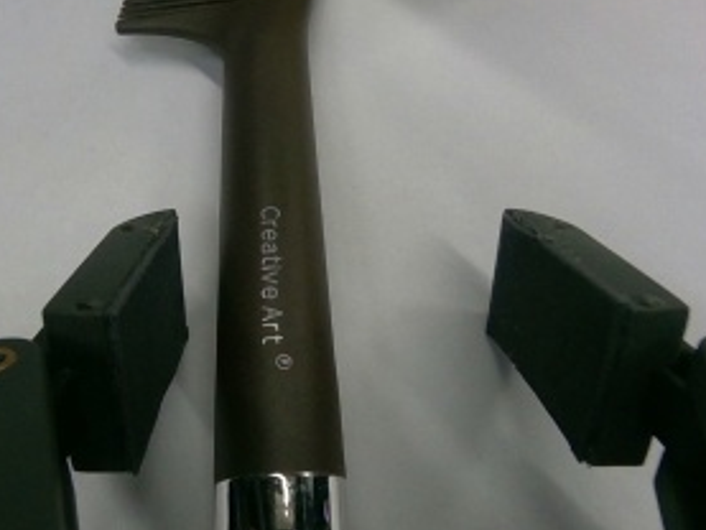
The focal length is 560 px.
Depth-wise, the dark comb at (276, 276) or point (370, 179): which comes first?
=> The dark comb at (276, 276)
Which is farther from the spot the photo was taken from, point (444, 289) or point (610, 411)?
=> Point (444, 289)
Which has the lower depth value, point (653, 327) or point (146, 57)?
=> Point (653, 327)
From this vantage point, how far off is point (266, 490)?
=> 7.1 cm
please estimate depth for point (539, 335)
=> 8.5 cm
